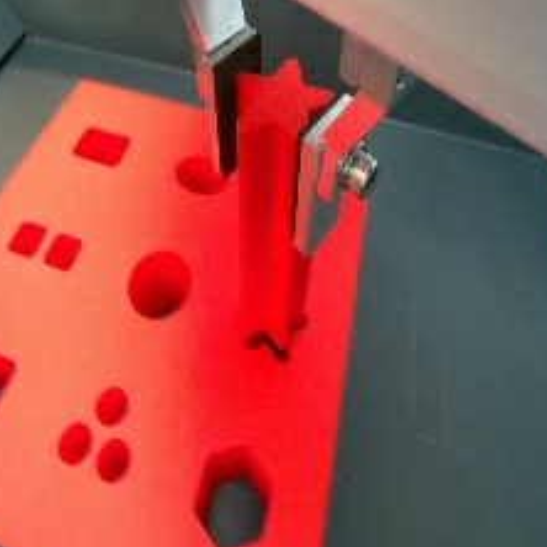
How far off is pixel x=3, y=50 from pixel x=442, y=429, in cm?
47.3 cm.
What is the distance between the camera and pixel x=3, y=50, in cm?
37.6 cm.
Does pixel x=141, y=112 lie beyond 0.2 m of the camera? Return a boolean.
True
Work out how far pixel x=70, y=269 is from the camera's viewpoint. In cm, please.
21.5 cm.
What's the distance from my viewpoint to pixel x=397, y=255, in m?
0.301 m.
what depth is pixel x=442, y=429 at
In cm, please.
24.4 cm.
